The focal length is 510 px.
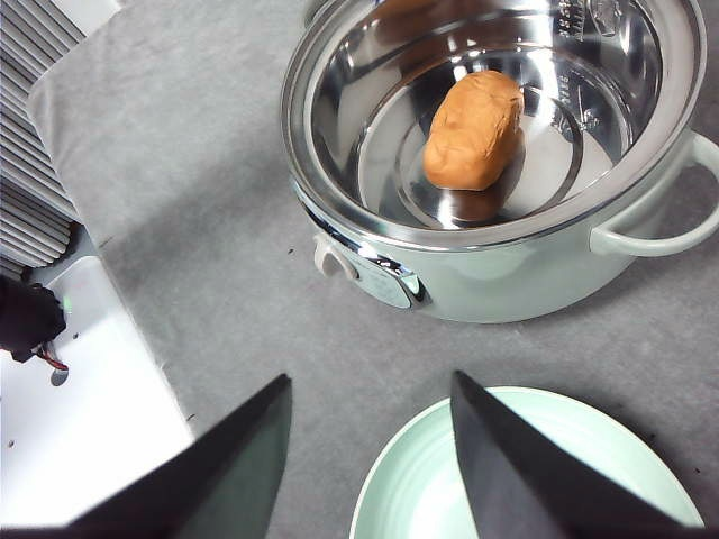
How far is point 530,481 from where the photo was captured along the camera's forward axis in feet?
0.254

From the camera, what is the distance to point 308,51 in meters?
0.343

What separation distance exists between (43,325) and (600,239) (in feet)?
1.604

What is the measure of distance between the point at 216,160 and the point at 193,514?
0.495 metres

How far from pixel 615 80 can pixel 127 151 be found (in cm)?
49.2

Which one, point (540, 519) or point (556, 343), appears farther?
point (556, 343)

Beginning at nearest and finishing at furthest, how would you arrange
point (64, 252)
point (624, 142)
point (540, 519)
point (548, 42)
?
point (540, 519) < point (624, 142) < point (548, 42) < point (64, 252)

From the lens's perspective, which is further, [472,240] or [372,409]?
[372,409]

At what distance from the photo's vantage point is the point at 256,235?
18.48 inches

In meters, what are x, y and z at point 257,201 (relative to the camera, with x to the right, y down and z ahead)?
(-0.106, -0.064, 0.484)

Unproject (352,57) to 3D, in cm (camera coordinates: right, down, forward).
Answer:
(-1.2, -15.3, 37.0)

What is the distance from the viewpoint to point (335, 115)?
0.369m

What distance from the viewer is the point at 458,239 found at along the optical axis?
10.09 inches

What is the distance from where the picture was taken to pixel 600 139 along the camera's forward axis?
353 mm

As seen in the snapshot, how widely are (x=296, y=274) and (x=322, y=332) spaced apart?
0.202 ft

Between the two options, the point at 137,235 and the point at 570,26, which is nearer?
the point at 570,26

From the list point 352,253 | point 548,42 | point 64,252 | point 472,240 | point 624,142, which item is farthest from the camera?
point 64,252

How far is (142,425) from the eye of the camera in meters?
0.425

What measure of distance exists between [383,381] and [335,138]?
18.1cm

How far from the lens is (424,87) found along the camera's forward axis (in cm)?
41.2

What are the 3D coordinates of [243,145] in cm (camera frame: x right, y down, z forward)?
(-12.9, -12.6, 52.0)

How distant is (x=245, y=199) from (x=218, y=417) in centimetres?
20.4

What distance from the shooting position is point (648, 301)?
34.3cm
